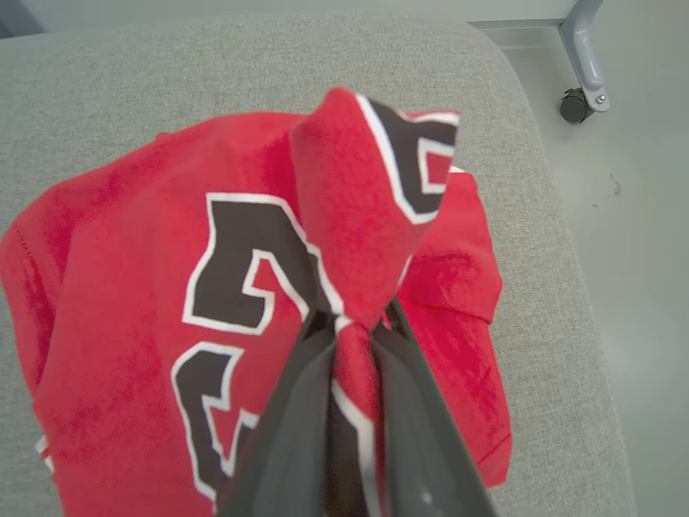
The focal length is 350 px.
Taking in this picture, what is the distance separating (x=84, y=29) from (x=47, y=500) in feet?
0.94

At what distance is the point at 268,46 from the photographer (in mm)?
241

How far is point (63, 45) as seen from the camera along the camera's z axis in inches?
8.93

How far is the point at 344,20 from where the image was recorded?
10.24 inches

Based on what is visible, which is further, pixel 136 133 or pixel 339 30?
pixel 339 30

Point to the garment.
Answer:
[113, 288]

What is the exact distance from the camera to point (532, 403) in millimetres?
178

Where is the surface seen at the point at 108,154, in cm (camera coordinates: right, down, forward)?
(-13.9, -6.1, 20.3)

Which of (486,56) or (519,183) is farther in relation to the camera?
(486,56)

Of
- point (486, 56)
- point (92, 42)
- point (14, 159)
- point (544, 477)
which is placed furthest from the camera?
point (486, 56)

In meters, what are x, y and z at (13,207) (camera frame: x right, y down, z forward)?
(-0.183, -0.028, 0.188)

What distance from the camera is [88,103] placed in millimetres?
212

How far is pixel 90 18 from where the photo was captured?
0.825 feet

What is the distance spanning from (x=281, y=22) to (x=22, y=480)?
310mm

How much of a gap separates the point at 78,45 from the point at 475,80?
275 mm

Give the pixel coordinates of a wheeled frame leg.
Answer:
(581, 101)

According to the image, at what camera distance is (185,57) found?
0.23 meters

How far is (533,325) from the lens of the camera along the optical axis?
188 mm

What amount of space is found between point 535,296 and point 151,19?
0.31 metres
